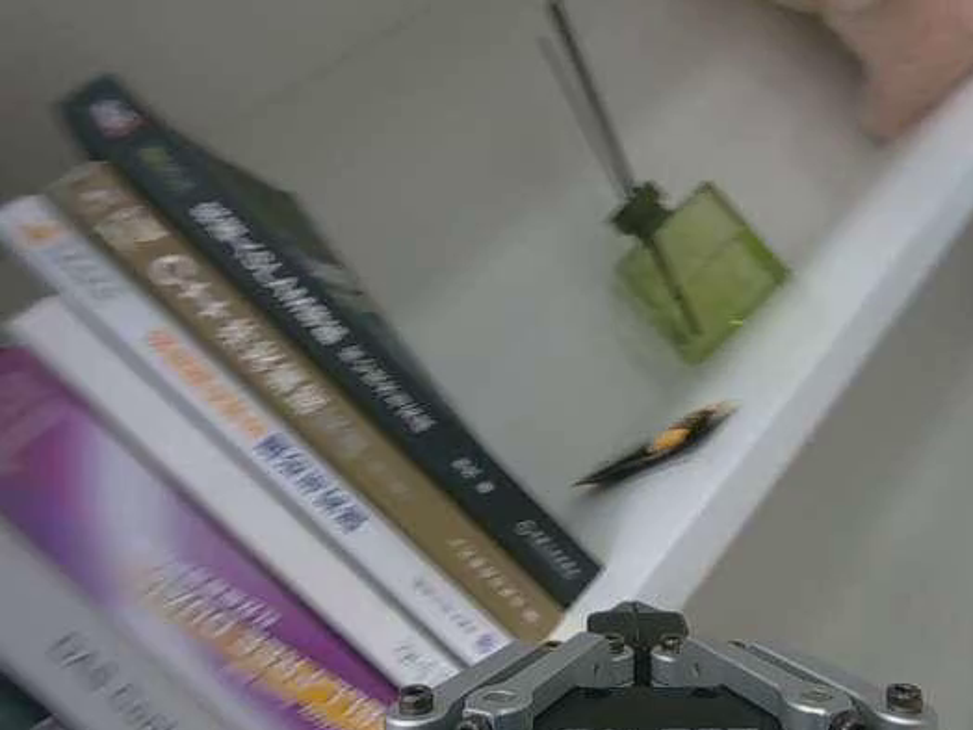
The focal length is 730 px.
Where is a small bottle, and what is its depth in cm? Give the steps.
Position in the image: (699, 270)
Endpoints: (636, 304), (738, 212)
Size in the image = sqrt((738 - 636)^2 + (304 - 212)^2) = 137 px
Real size: about 9.6 cm
Distance = focal length * real size / size in the image = 730 * 9.6 / 137 = 51.2 cm
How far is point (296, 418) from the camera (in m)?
0.257
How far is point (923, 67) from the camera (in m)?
0.575
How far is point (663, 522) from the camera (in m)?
0.279
